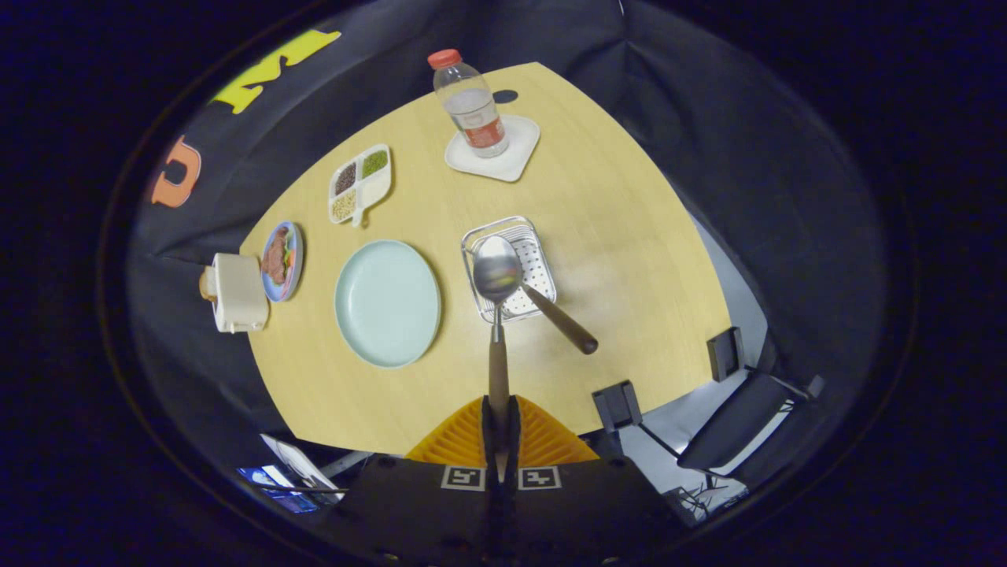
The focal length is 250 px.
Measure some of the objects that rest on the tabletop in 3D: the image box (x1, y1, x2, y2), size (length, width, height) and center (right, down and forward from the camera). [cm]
1. light blue plate: [334, 240, 441, 369]; [21.7, 20.0, 1.9]; [-18.8, 3.4, 35.6] cm

